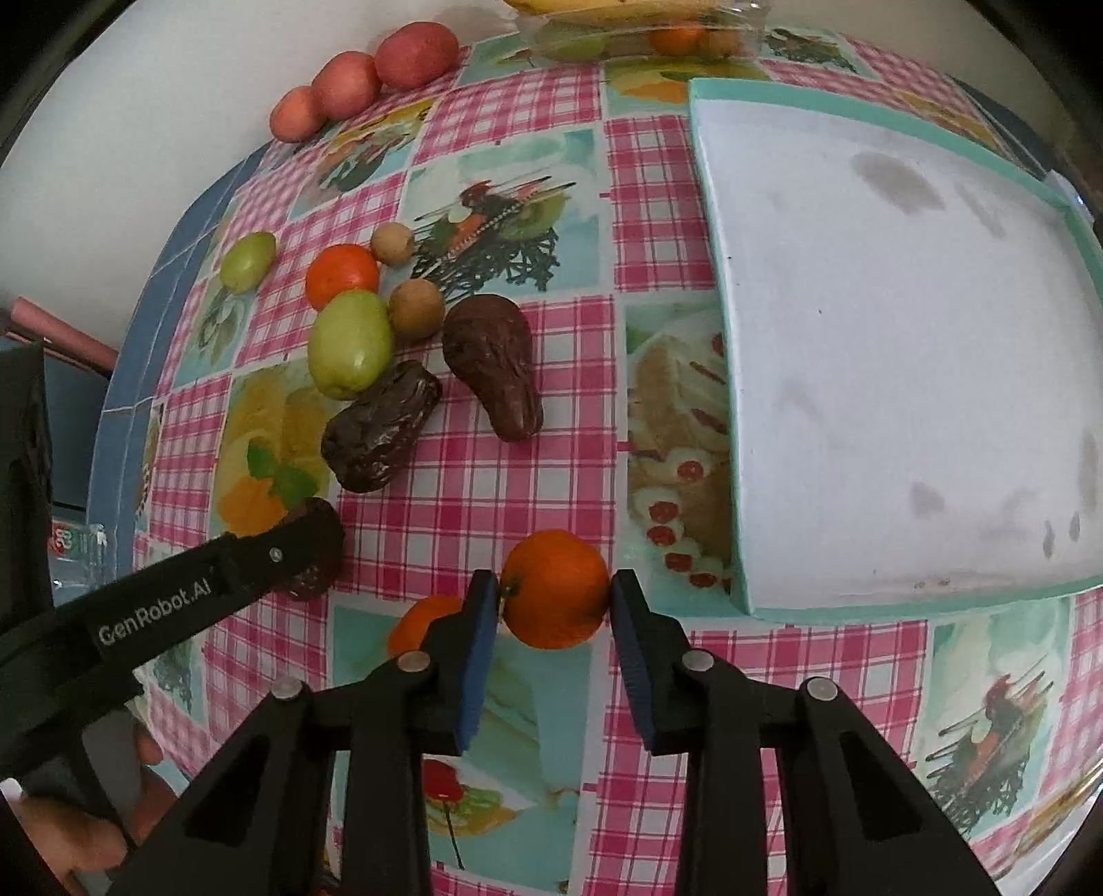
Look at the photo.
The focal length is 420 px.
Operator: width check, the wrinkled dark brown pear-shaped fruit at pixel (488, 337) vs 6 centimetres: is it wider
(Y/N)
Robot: N
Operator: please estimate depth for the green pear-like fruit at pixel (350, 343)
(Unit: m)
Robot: roughly 0.149 metres
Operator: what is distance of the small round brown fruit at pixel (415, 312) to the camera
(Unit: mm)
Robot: roughly 158 millimetres
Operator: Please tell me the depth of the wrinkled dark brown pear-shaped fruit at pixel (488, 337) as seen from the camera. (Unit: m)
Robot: roughly 0.133 metres
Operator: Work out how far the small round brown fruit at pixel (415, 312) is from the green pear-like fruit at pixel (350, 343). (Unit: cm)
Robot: roughly 2.9 centimetres
